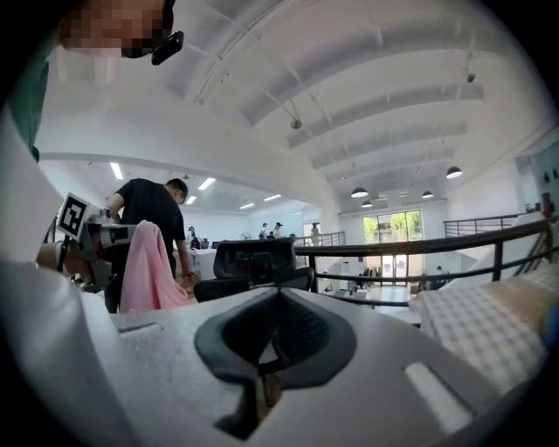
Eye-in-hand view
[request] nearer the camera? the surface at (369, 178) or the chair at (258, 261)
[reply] The chair at (258, 261).
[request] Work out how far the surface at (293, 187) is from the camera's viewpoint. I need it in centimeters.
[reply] 374.2 cm.
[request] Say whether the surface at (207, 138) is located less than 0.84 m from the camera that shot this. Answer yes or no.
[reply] No.
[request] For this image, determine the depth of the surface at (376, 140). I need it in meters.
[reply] 3.274 m.
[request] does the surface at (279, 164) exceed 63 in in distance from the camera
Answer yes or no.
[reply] Yes.
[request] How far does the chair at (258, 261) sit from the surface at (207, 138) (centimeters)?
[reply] 243.4 cm.
